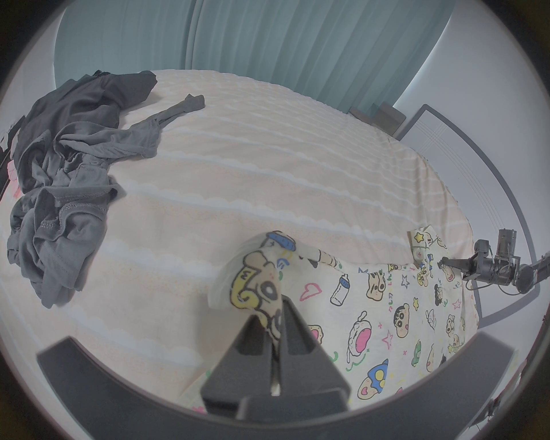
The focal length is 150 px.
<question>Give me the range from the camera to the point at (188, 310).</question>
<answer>10 centimetres.</answer>
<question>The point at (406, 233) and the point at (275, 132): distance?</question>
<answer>37 centimetres.</answer>
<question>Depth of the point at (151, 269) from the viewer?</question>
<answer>11 centimetres.</answer>
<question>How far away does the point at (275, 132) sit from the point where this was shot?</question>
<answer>30 centimetres.</answer>
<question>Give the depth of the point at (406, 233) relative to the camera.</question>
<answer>26 centimetres.</answer>
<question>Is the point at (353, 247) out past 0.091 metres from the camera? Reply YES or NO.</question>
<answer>YES.</answer>
